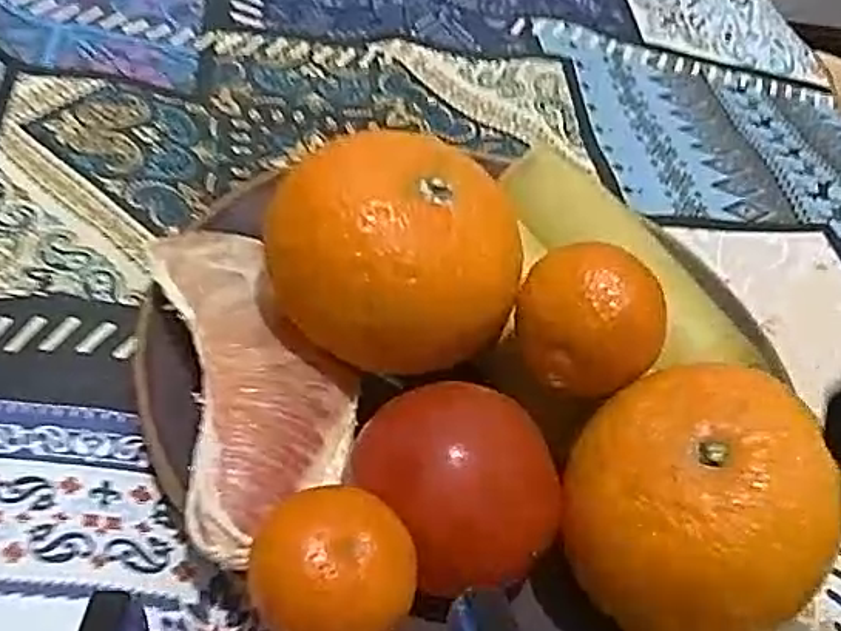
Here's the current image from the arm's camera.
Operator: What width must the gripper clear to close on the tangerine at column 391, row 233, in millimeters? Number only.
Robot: 60
